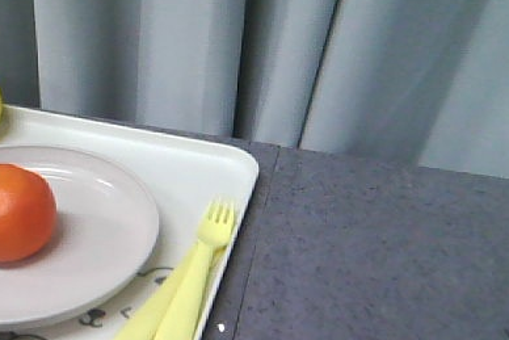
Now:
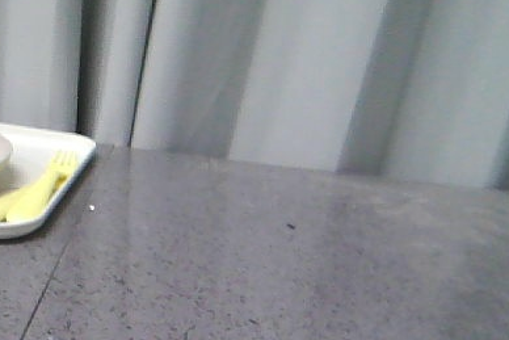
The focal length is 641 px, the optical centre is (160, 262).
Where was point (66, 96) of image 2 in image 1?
[222, 96]
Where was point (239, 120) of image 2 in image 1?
[444, 121]
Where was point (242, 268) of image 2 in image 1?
out of view
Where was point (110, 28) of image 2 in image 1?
[281, 13]
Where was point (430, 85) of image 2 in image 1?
out of view
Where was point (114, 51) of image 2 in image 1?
[284, 44]
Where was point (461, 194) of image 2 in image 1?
out of view
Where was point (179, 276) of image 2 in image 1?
out of view
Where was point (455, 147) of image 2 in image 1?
out of view
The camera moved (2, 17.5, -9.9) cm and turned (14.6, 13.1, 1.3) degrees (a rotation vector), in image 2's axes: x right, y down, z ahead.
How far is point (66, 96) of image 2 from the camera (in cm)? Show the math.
Match in image 1: (222, 96)
Lens distortion: small
With the camera's turn undone = (222, 96) rotated by (-14.6, -13.1, -1.3) degrees = (72, 264)
Shift in y = 264 - 96 = 168 px
Pixels from centre = 264 - 262 = 2 px
Depth = (focal length × move down - pixels from centre × move ahead) / shift = (641 × 17.5 - 2 × (-9.9)) / 168 = (11217.5 - (-19.8)) / 168 = 11237.3 / 168 = 66.9 cm
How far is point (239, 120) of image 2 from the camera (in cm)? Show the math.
Match in image 1: (444, 121)
Lens distortion: small
With the camera's turn undone = (444, 121) rotated by (-14.6, -13.1, -1.3) degrees = (276, 287)
Shift in y = 287 - 120 = 167 px
Pixels from centre = 287 - 262 = 25 px
Depth = (focal length × move down - pixels from centre × move ahead) / shift = (641 × 17.5 - 25 × (-9.9)) / 167 = (11217.5 - (-247.5)) / 167 = 11465 / 167 = 68.7 cm
